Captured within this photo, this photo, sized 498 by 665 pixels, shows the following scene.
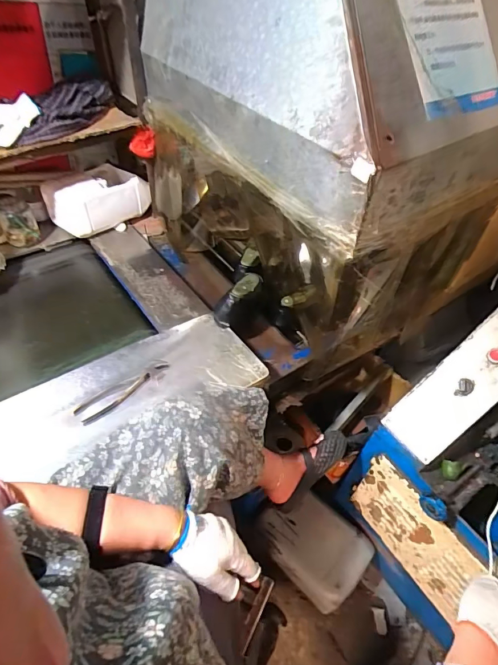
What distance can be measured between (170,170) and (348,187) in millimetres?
740

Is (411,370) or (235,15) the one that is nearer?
(235,15)

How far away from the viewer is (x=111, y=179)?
3.741ft

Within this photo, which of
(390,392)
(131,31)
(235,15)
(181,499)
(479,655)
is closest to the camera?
(479,655)

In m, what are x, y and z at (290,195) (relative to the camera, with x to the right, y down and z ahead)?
(0.076, -0.246, 0.716)

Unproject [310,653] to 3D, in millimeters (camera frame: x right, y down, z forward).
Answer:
(183, 949, 1173)

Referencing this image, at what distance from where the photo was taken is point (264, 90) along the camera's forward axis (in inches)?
26.40

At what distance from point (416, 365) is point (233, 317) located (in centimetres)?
76.2

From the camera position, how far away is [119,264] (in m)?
1.080

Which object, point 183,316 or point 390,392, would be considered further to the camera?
point 390,392

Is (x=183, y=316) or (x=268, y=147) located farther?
(x=183, y=316)

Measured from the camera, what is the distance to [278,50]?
641mm

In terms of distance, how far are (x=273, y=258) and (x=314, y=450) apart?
0.524m

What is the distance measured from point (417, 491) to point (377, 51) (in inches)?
32.92

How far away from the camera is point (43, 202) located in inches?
45.10

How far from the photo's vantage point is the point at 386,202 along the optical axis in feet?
2.047

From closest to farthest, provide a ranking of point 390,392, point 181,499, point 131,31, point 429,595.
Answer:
point 181,499, point 131,31, point 429,595, point 390,392

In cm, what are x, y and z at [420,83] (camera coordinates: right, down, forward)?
(25.6, -37.1, 59.2)

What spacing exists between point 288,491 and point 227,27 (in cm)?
94.3

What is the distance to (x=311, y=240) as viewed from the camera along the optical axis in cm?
73.4

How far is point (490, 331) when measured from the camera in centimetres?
85.5

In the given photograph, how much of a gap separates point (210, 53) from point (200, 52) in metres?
0.031

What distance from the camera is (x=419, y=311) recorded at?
1.057 m
